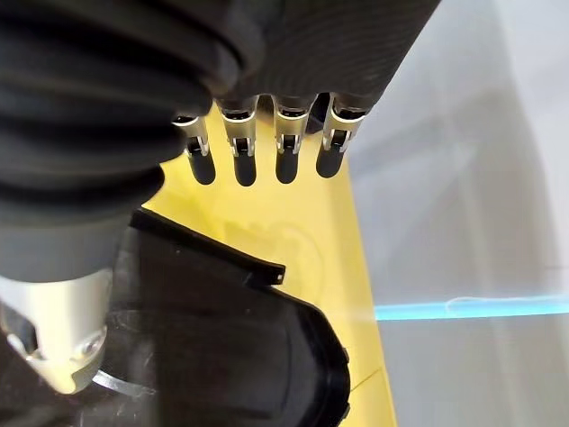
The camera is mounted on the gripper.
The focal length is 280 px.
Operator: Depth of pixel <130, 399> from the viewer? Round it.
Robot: The depth is 18 cm.
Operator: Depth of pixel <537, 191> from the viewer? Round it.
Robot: The depth is 55 cm.
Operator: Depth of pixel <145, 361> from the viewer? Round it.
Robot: The depth is 19 cm.
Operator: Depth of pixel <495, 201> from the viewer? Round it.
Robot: The depth is 59 cm.
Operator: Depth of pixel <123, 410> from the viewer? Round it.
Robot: The depth is 18 cm.
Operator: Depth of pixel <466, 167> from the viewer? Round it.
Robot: The depth is 63 cm.
